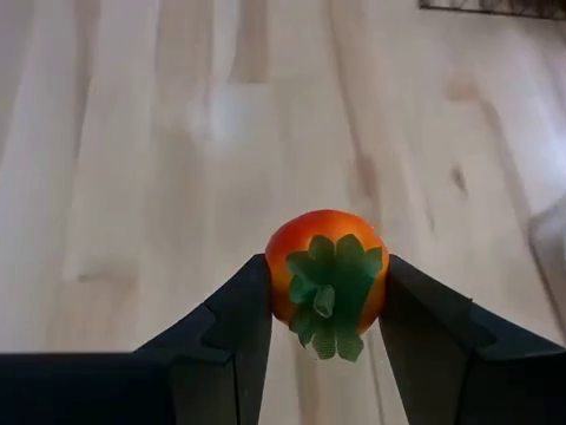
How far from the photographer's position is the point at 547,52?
1.067ft

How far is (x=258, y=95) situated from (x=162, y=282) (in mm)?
150

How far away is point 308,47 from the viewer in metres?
0.305

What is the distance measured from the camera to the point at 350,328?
9.2 centimetres

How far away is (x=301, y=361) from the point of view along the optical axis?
217 millimetres

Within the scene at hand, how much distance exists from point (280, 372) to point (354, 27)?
0.273 m

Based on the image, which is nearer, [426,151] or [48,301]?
[48,301]

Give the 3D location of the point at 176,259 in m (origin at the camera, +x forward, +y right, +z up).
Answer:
(0.234, -0.064, -0.028)

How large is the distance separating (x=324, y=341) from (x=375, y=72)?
0.260 meters

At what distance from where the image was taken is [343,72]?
0.299 m

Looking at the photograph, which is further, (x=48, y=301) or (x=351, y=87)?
(x=351, y=87)

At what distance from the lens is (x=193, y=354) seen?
0.057 meters

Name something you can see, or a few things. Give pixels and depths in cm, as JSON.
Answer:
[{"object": "tomato", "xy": [326, 287], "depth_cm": 9.0}]

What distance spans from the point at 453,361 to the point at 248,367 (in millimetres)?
36

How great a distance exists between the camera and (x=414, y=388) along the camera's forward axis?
0.275ft

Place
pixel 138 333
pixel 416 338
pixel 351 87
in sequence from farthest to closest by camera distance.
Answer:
pixel 351 87
pixel 138 333
pixel 416 338

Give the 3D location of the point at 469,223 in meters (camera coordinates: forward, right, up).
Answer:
(0.257, 0.128, -0.008)

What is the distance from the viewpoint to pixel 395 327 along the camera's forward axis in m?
0.094
